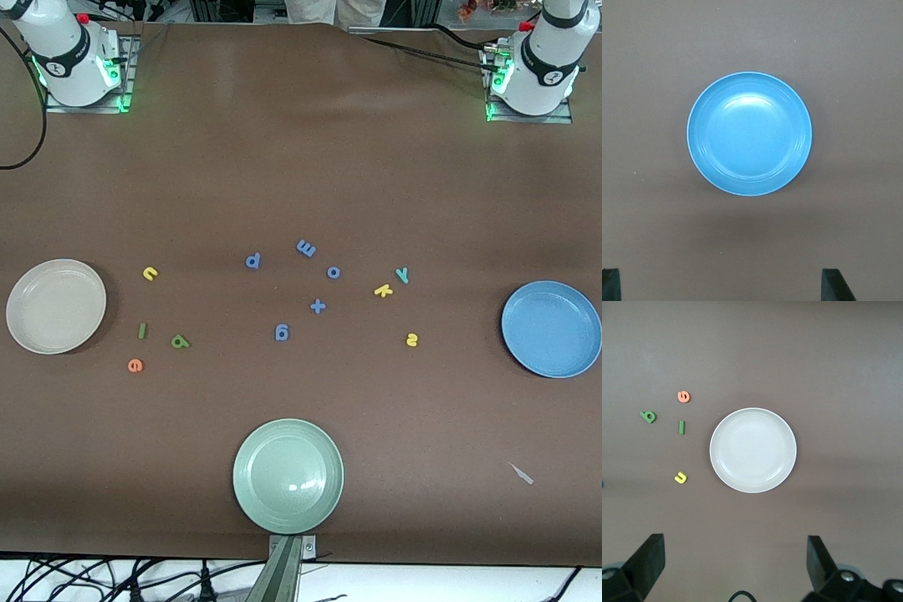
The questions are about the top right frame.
Q: Am I, at my fingertips, closer than 80 cm to the blue plate at (749, 134)?
A: Yep
